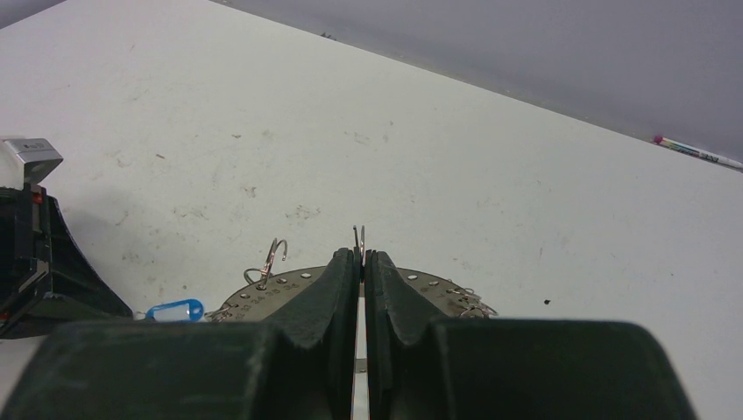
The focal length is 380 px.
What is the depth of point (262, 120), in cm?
51.0
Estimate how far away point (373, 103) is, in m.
0.55
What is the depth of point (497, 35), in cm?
58.0
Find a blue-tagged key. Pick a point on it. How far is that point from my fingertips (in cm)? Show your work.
Where the fingertips would meet: pixel (361, 256), depth: about 14.9 cm
Blue-tagged key: pixel (184, 311), depth: about 33.9 cm
Ahead = object depth - fingertip depth = 33.9 - 14.9 = 19.0 cm
Right of the fingertips: about -16.2 cm
Down from the fingertips: about 7.3 cm
Straight-line distance = sqrt(ahead^2 + right^2 + down^2) = sqrt(19.0^2 + (-16.2)^2 + 7.3^2) = 26.0 cm
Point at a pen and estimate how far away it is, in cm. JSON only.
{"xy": [664, 142], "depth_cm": 57.6}
